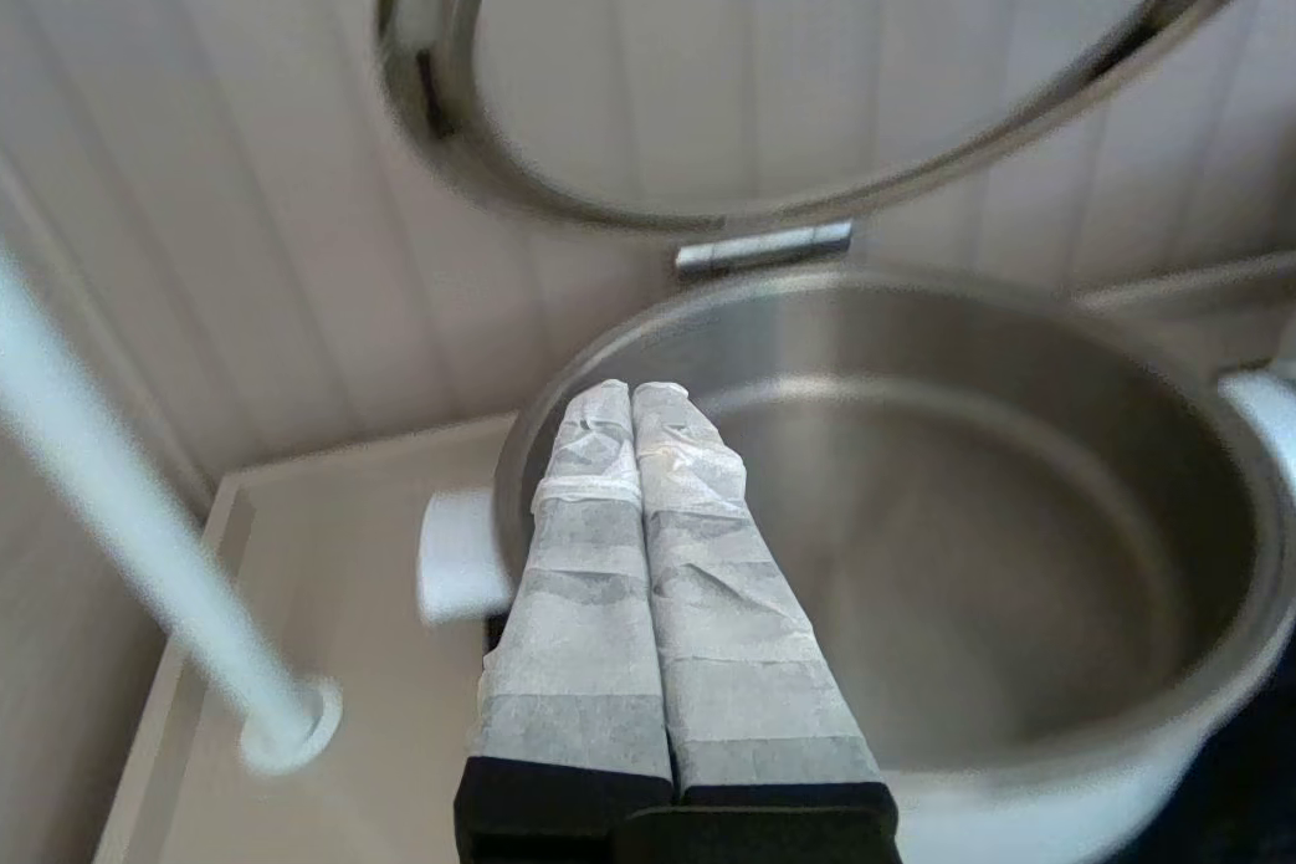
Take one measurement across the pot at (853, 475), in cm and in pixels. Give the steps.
True span ≈ 32.0 cm
Endpoints: (640, 316), (1205, 737)
Span in the image = sqrt((1205 - 640)^2 + (737 - 316)^2) = 705 px
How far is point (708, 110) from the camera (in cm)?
48.0
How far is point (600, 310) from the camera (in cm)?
55.7
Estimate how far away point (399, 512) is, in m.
0.551
